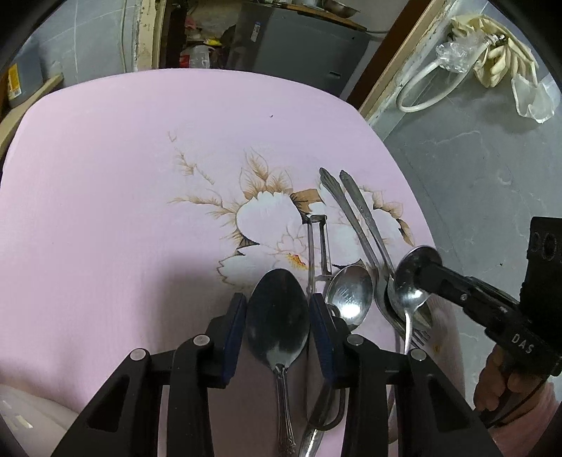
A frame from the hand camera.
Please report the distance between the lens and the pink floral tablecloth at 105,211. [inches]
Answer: Approximately 4.5 in.
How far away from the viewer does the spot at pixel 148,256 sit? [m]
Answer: Depth: 0.117 m.
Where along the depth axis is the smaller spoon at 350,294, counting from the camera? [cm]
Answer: Close to 13.0 cm.
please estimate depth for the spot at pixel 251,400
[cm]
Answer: Somewhere near 9.7 cm.
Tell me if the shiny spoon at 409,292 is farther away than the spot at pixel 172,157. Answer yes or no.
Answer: No
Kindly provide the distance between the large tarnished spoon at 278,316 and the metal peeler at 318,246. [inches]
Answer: Estimated: 2.6 in.
